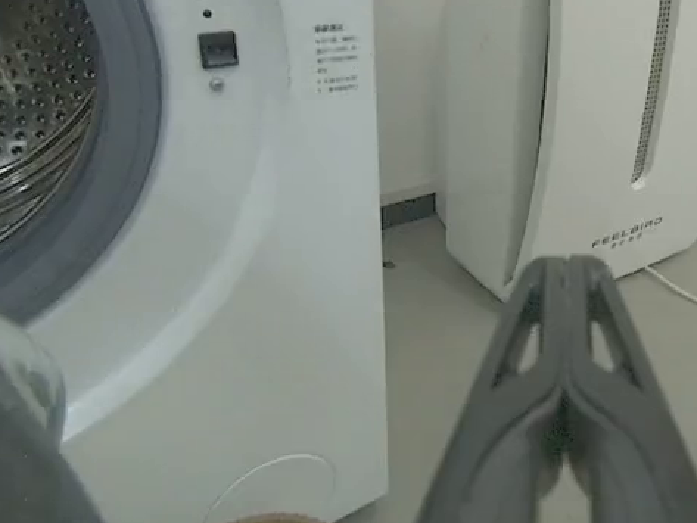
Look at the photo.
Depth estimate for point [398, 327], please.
Approx. 101.9 cm

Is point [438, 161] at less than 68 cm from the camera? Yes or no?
No

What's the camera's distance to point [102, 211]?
Approx. 51.1 cm

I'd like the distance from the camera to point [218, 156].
Approx. 52.1 cm

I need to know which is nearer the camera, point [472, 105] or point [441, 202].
Point [472, 105]

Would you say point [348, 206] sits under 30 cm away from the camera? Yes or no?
No

